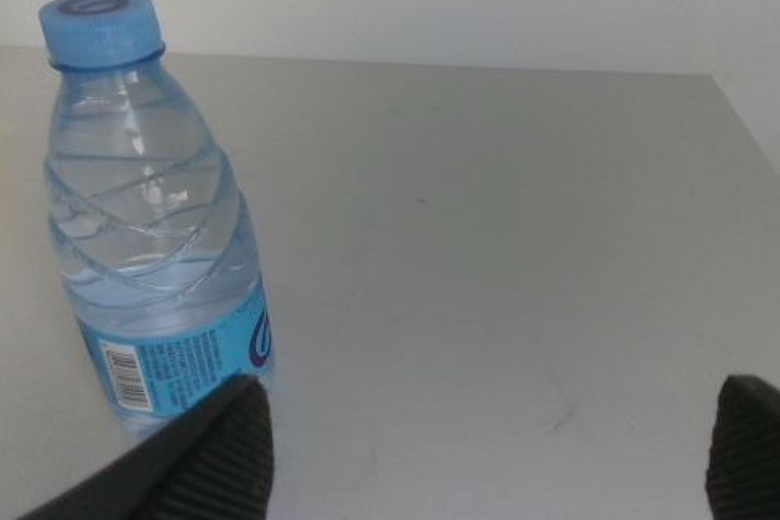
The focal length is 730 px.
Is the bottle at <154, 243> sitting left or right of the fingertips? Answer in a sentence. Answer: Relative to my fingers, the bottle at <154, 243> is on my left.
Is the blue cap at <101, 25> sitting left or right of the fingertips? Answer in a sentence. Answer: Relative to my fingers, the blue cap at <101, 25> is on my left.
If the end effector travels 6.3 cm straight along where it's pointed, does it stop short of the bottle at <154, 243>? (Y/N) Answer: Y
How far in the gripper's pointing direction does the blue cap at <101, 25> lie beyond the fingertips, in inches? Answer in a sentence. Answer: Projected onto the approach axis, the distance from the fingertips to the blue cap at <101, 25> comes to 4.3 in.
